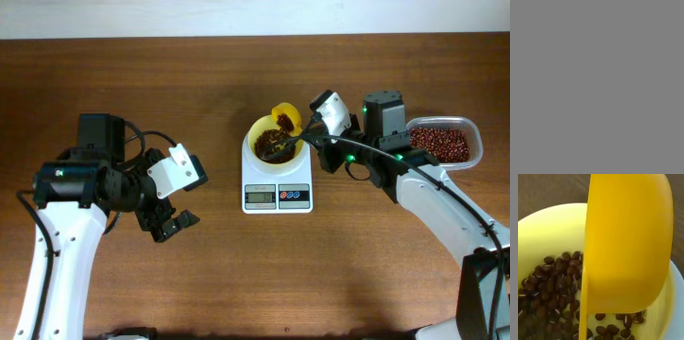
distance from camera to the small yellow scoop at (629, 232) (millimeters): 112
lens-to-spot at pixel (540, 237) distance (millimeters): 210
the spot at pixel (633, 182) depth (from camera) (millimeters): 117
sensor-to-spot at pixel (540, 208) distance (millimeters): 312
